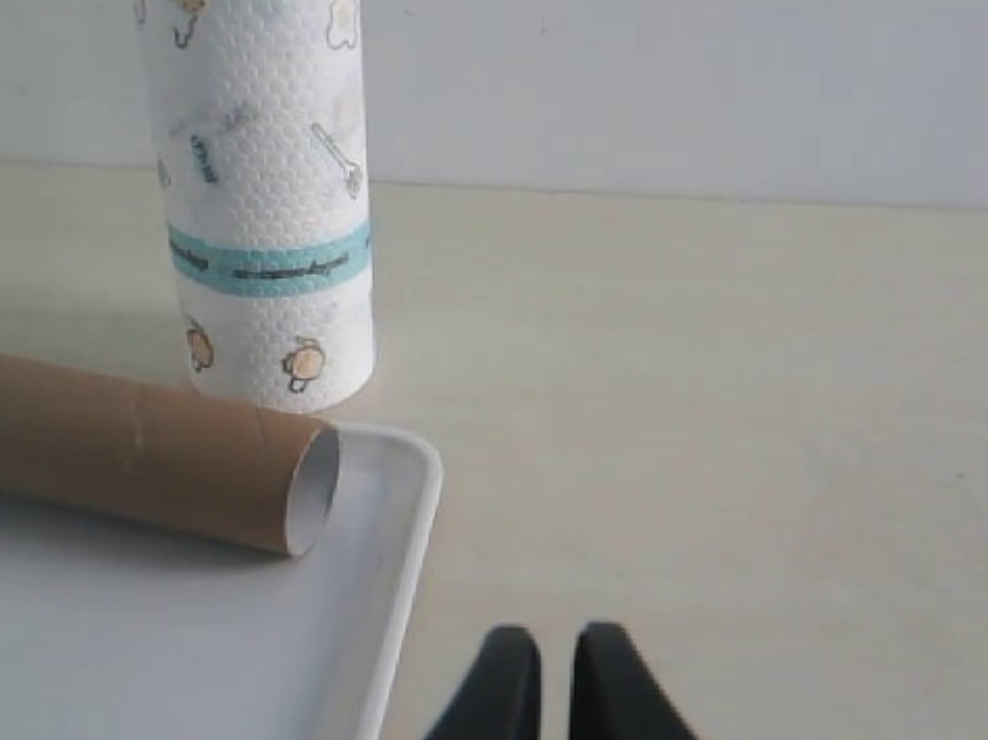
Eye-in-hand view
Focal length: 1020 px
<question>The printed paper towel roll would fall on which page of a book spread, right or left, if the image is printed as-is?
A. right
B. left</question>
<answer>B.</answer>
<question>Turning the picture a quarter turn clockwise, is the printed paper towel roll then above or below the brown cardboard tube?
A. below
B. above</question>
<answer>A.</answer>
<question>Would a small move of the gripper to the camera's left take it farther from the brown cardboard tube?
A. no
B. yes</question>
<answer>A.</answer>
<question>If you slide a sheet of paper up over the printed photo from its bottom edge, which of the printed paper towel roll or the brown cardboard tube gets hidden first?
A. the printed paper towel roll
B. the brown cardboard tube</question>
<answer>B.</answer>
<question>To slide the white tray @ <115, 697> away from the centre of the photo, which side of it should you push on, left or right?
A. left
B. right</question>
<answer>B.</answer>
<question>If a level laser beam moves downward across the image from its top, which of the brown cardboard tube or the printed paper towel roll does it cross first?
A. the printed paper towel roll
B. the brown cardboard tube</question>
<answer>A.</answer>
